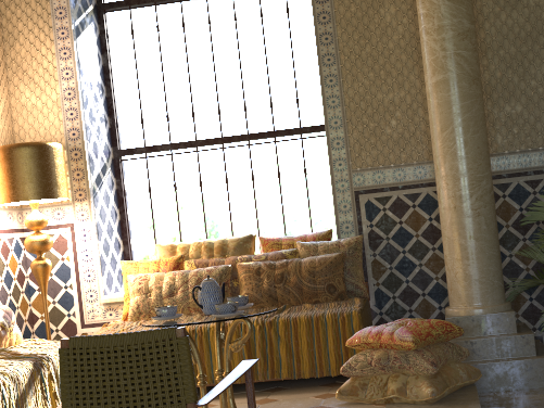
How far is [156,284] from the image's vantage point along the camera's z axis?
33.9ft

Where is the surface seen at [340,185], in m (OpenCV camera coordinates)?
(0.77, -0.21, 10.76)

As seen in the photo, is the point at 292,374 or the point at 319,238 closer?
the point at 292,374

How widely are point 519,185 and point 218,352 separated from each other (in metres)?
4.32

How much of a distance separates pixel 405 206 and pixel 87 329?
3.95 m

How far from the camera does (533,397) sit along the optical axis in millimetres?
8712

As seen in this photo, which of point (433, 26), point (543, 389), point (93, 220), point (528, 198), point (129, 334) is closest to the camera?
point (129, 334)

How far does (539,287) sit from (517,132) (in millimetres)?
1702

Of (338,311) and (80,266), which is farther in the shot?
(80,266)

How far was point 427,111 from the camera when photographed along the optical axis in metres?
10.6

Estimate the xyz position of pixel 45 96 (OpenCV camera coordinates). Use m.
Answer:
(-2.65, -1.26, 11.36)

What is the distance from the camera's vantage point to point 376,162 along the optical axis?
10.7 meters

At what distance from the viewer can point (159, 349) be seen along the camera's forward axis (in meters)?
4.46

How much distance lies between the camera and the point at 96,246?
11.2m

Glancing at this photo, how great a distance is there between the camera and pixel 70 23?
11313 millimetres

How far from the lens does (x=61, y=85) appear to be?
37.2 feet

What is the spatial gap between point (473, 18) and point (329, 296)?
3221 millimetres

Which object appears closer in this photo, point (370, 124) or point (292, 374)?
point (292, 374)

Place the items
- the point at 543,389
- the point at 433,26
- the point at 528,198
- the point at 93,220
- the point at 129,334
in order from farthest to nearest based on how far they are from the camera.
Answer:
the point at 93,220
the point at 528,198
the point at 433,26
the point at 543,389
the point at 129,334

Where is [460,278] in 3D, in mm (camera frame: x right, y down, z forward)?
(1914, 754, 9658)

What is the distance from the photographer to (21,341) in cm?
916

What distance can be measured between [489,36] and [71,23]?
15.7 feet

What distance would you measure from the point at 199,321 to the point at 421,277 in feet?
13.2
